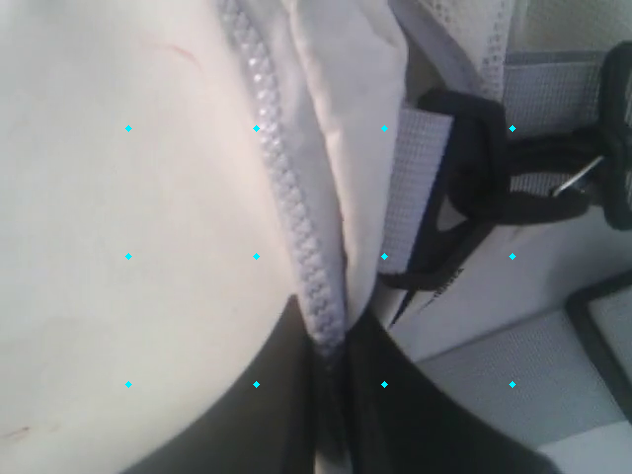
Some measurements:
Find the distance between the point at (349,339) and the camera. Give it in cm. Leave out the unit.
9.4
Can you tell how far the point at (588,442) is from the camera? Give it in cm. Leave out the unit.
15.9
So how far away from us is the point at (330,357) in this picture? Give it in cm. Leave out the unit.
9.7
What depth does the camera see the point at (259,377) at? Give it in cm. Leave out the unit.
8.2
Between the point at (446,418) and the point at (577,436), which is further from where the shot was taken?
point at (577,436)
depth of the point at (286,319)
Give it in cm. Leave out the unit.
10.5
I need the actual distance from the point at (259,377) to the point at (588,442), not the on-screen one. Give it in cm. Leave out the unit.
13.2
